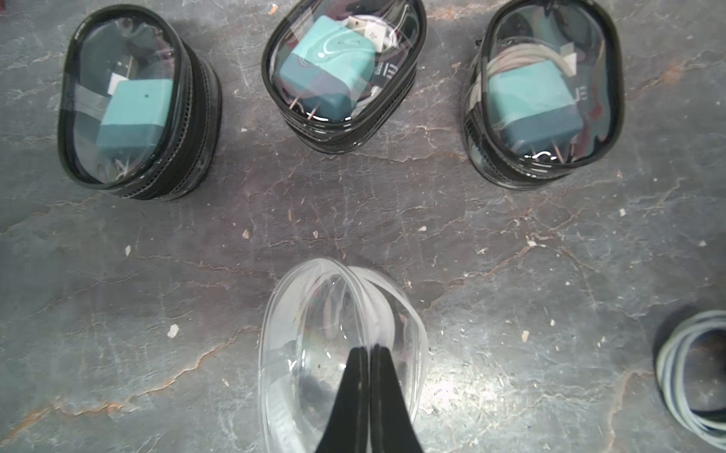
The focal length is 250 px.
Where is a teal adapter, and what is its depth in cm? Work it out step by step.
Position in the image: (326, 71)
Endpoints: (304, 109), (350, 29)
Span in pixels = sqrt((350 - 304)**2 + (109 - 29)**2) = 92 px
Real span ~ 5.4 cm
Depth = focal length * real span / span in pixels = 250 * 5.4 / 92 = 14.7 cm
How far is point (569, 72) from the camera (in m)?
0.157
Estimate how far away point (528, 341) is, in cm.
16.0
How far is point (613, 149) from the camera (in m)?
0.175
